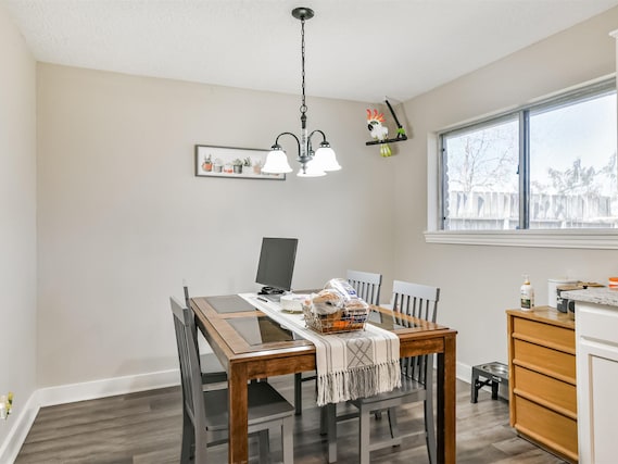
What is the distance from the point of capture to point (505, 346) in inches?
124

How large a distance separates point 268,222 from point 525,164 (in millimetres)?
2077

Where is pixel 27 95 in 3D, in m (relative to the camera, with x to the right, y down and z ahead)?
(-1.86, -0.91, 2.96)

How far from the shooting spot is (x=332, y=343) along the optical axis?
1822 mm

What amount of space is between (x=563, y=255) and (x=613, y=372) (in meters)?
0.98

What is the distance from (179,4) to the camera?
2.39 meters

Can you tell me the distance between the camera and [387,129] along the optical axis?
12.7ft

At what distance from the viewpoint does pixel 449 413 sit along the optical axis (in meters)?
2.07

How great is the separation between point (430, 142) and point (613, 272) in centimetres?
188

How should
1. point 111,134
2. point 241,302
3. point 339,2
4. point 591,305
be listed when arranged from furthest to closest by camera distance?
point 111,134, point 241,302, point 339,2, point 591,305

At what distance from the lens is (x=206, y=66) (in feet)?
10.8

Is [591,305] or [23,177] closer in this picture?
[591,305]

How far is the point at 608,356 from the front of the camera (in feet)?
6.23

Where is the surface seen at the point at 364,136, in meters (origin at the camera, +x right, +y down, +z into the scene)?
(0.54, -0.92, 4.22)

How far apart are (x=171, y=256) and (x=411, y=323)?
2.13 meters

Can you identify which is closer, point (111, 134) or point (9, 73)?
point (9, 73)

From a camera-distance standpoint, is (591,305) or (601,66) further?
(601,66)

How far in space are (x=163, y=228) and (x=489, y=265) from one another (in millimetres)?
2543

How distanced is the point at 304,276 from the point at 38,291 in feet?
6.75

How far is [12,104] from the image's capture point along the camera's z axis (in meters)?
2.58

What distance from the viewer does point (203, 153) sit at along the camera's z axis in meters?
3.63

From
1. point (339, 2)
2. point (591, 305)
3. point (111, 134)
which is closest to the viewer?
point (591, 305)

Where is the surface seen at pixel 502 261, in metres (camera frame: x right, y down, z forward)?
(1.40, 0.21, 3.14)
